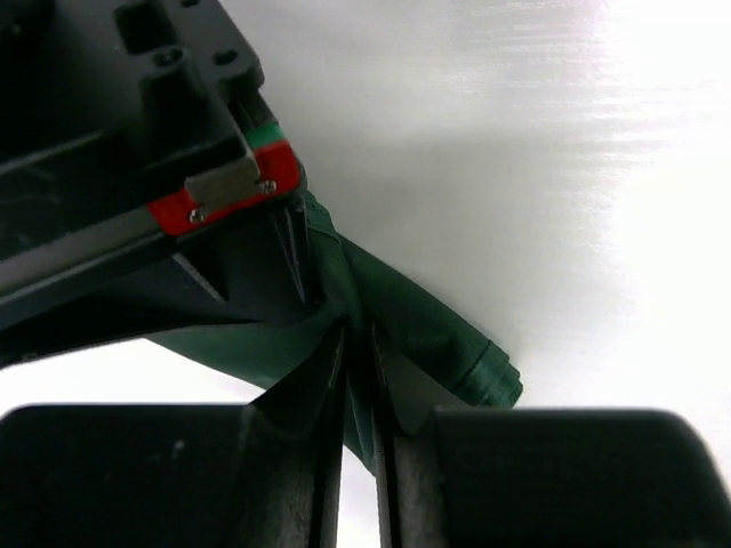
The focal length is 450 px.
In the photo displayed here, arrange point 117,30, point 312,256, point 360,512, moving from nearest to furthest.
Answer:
point 117,30, point 312,256, point 360,512

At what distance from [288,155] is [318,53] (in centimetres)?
6.7

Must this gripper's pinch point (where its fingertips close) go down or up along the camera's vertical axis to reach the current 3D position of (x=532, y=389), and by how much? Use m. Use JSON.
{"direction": "down", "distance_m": 0.019}

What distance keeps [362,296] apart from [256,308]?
0.114 ft

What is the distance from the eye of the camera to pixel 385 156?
12.4cm

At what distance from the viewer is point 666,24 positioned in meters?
0.092

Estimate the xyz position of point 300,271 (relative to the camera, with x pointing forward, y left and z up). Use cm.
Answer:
(10.9, 1.6, 0.1)

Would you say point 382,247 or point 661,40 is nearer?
point 661,40

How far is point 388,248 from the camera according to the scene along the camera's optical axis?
13.7 cm

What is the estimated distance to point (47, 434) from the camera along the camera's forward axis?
3.3 centimetres

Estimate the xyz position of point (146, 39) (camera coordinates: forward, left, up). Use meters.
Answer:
(0.064, 0.032, 0.034)

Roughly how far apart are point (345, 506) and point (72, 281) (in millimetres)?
187

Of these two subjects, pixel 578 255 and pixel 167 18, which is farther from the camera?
pixel 578 255

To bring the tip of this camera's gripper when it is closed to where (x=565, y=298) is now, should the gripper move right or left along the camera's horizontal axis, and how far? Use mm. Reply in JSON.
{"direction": "right", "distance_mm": 60}

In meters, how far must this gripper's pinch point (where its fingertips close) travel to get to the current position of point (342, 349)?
0.031

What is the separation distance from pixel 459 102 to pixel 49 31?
84mm

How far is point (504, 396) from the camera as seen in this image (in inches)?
5.51

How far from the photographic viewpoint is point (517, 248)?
0.125 m

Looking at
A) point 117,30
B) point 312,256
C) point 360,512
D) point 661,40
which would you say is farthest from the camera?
point 360,512

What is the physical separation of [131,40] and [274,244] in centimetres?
5.0

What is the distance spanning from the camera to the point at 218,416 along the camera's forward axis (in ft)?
0.112

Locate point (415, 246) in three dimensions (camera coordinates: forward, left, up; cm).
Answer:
(13.4, -1.5, 0.9)

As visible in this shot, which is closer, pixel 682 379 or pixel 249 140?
pixel 249 140

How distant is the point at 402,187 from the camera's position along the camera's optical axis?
12.7 cm

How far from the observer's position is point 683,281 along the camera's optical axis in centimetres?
11.6

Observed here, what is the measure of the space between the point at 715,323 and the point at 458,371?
0.230 feet

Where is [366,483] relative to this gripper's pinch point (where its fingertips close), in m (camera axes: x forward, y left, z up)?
(0.050, -0.003, -0.074)
